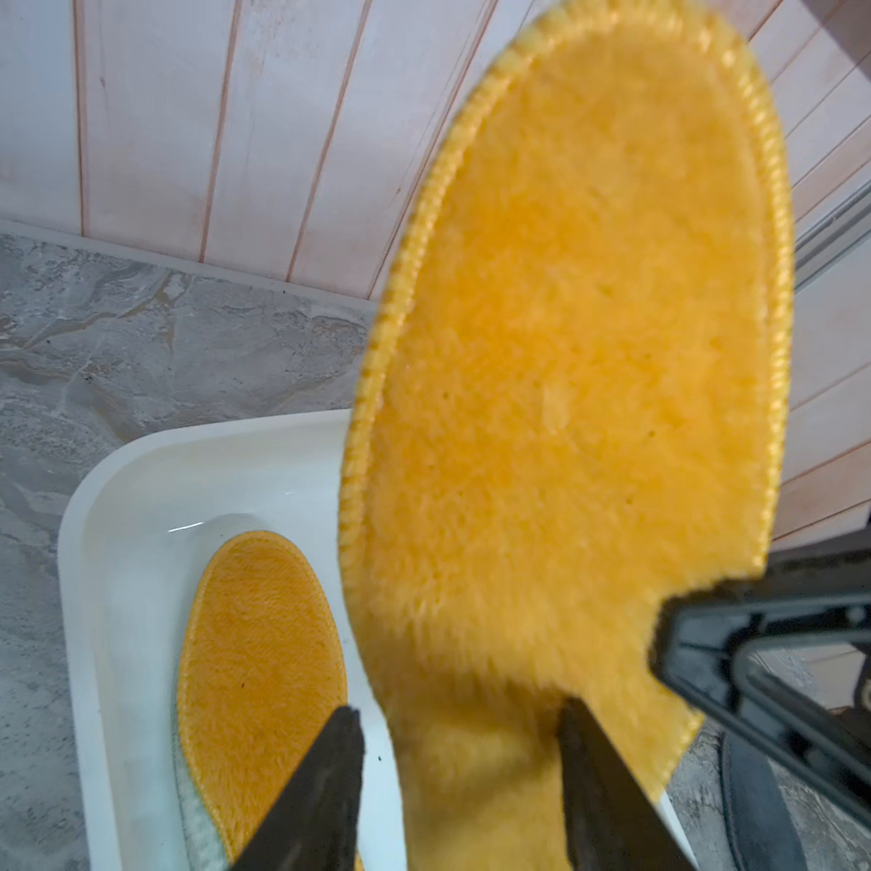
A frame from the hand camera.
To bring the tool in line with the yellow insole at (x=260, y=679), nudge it left.
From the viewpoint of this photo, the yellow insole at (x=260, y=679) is twenty-four centimetres away.
